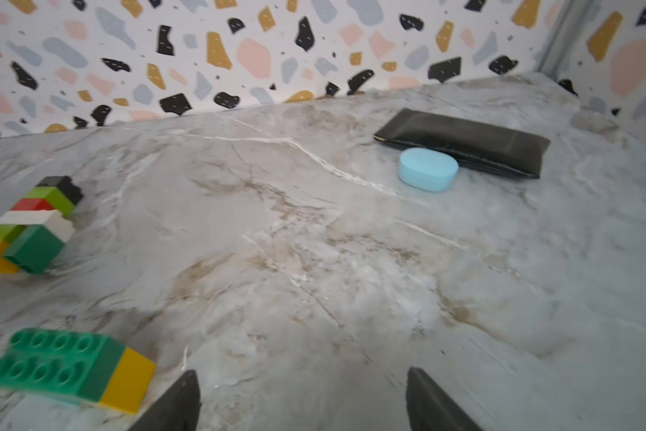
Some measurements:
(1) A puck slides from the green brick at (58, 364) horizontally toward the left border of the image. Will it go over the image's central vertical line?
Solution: no
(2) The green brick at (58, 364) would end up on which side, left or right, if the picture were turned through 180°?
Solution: right
